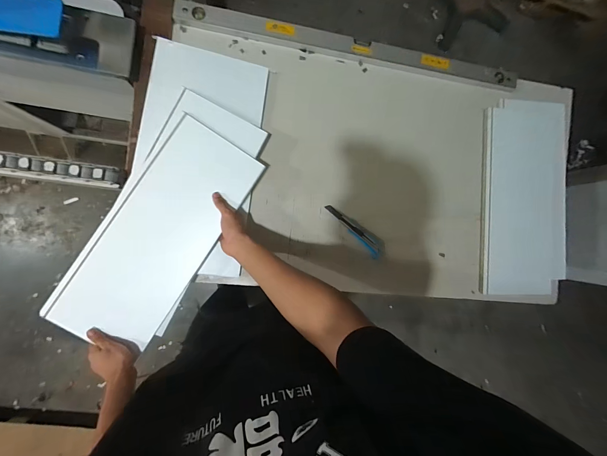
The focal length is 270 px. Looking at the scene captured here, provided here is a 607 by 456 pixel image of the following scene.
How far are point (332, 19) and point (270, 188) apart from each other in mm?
1557

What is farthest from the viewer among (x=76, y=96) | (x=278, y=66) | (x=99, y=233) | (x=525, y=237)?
(x=76, y=96)

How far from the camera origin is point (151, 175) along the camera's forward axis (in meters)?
0.630

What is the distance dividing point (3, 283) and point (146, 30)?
1.459 m

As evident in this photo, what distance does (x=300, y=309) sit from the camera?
473 mm

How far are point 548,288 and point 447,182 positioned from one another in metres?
0.439

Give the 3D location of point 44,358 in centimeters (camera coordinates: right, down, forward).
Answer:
(-127.7, 64.1, 133.4)

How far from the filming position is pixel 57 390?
1365 millimetres

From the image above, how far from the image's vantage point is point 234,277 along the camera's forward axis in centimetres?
71.1

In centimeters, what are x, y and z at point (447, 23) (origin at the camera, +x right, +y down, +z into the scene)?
(82.6, -117.2, 155.4)

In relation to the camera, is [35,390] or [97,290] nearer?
[97,290]

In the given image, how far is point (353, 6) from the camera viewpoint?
1.647m

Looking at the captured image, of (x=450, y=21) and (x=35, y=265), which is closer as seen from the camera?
(x=35, y=265)

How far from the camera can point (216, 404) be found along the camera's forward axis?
36.1 centimetres

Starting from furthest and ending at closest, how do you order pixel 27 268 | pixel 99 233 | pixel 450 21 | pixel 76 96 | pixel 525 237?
pixel 450 21, pixel 27 268, pixel 76 96, pixel 525 237, pixel 99 233

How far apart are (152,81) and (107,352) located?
0.629m

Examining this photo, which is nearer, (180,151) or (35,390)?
(180,151)

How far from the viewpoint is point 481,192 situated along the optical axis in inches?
31.23

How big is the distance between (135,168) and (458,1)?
1847 mm

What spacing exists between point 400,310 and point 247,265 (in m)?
1.318

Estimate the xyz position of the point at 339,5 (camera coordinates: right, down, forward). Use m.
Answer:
(0.217, -1.356, 1.646)

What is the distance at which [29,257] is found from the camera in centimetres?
134.2

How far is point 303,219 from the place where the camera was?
0.755 metres
